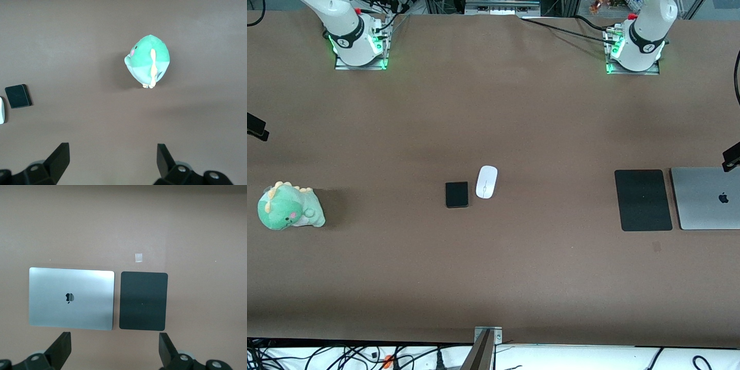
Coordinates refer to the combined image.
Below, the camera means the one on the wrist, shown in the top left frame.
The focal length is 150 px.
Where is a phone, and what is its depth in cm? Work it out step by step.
Pixel: (17, 95)
Edges: (15, 85), (22, 107)
Apparent span = sqrt((22 - 15)^2 + (107 - 85)^2) = 23 px
Real span: about 8.4 cm
Distance from the camera = focal length * real span / apparent span = 150 * 8.4 / 23 = 54.8 cm
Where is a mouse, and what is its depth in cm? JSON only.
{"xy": [2, 110], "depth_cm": 56.5}
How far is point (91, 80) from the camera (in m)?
0.555
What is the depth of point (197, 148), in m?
0.608
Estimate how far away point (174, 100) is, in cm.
56.9
